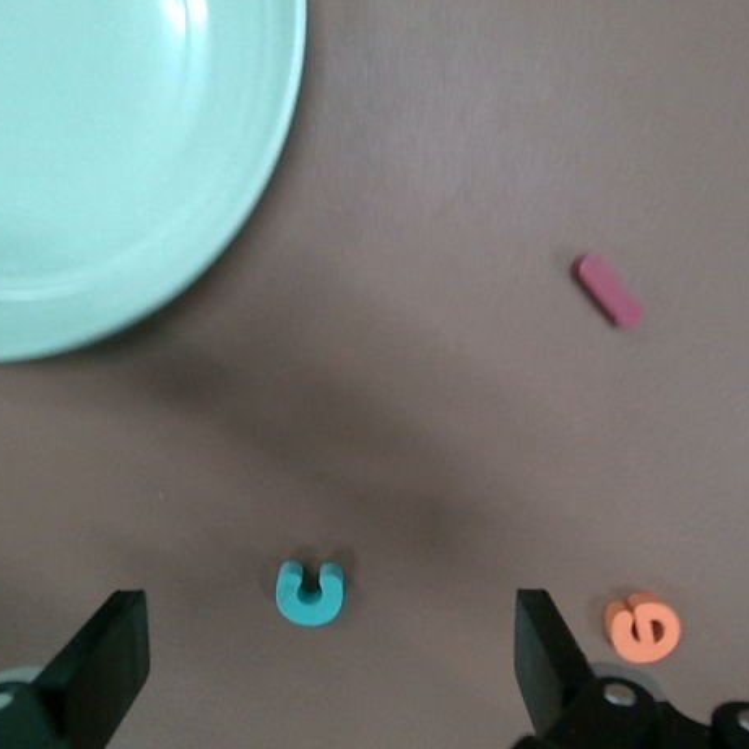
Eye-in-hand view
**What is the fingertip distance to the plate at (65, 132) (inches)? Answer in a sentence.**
That's about 6.4 inches.

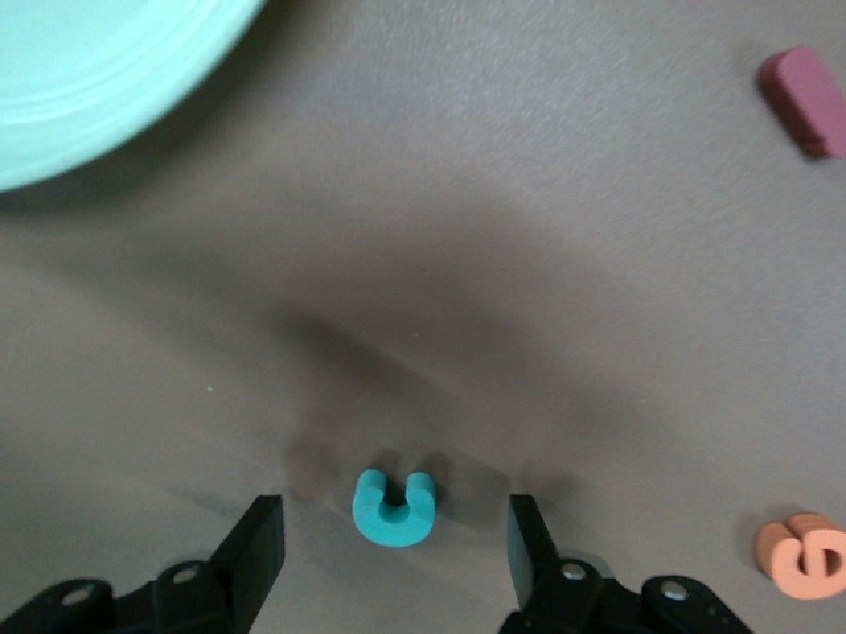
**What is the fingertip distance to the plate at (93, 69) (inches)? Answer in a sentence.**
That's about 5.7 inches.

